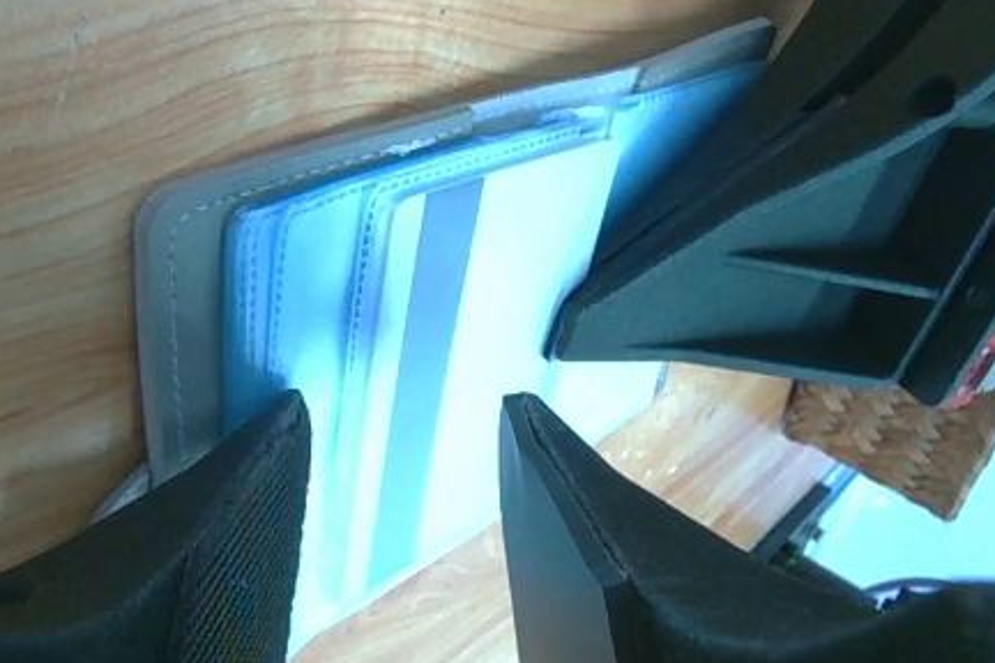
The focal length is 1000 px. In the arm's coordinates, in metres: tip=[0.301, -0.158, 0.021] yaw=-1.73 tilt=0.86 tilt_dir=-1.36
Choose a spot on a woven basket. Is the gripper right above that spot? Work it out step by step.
Woven basket: pixel (913, 445)
Where the gripper would land: (340, 367)
Error right in the picture ≈ 0.283 m
Error up in the picture ≈ -0.185 m
Picture right, in the arm's axes = (cos(yaw), sin(yaw)) = (cos(-1.73), sin(-1.73)) = (-0.159, -0.987)
Picture up, in the arm's axes = (-sin(yaw), cos(yaw)) = (0.987, -0.159)
Move = error right * picture right + error up * picture up = 0.283 * (-0.159, -0.987) + (-0.185) * (0.987, -0.159) = (-0.228, -0.250) m
Goal = tip + move = (0.301, -0.158) + (-0.228, -0.250) = (0.073, -0.408) m
Distance to move = sqrt((-0.228)^2 + (-0.250)^2) = 0.338 m
Lined up (within 0.02 m)? 0.338 >= 0.02, so no
